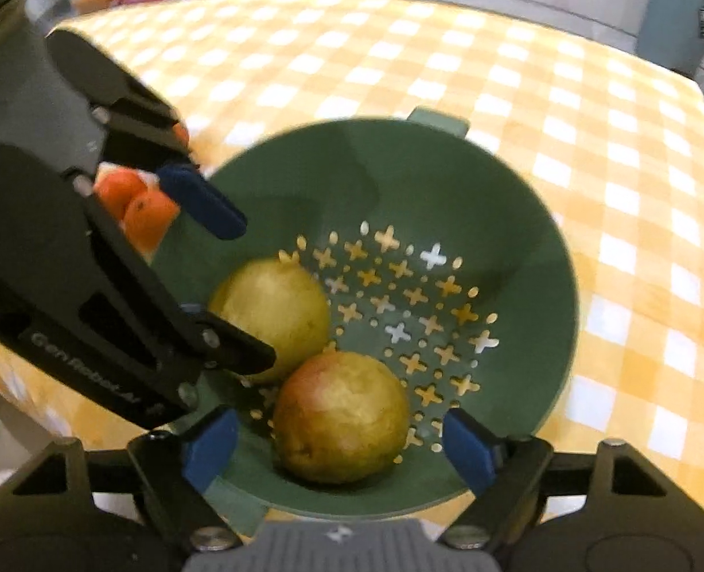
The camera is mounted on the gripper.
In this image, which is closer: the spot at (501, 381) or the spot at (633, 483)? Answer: The spot at (633, 483).
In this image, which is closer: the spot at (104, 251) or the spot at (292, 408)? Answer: The spot at (104, 251).
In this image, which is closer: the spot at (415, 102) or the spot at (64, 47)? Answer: The spot at (64, 47).
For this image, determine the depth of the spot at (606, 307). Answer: ~24.4 centimeters.
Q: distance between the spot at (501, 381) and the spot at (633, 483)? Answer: ~14.1 centimeters.
